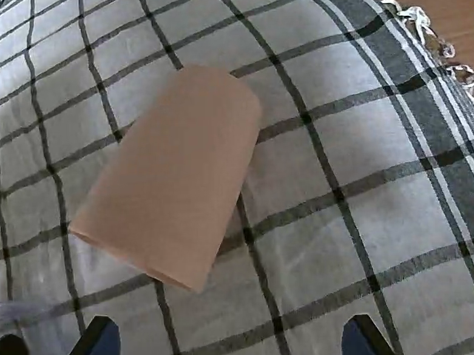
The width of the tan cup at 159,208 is 6 cm.
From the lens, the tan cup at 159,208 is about 16 cm away.
